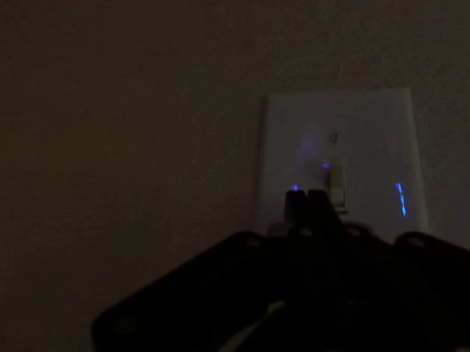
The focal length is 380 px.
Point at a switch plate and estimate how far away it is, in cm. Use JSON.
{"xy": [351, 125], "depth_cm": 20.7}
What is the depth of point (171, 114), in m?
0.239
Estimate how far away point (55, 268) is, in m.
0.211
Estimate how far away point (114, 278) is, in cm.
20.1
